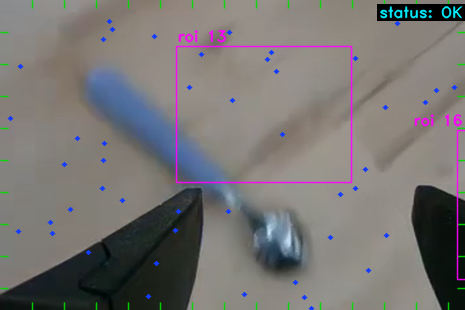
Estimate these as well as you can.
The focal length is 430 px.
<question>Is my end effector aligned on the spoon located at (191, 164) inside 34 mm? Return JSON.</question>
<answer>{"answer": false}</answer>
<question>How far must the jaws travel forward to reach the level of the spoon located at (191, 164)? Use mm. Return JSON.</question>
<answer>{"answer_mm": 110}</answer>
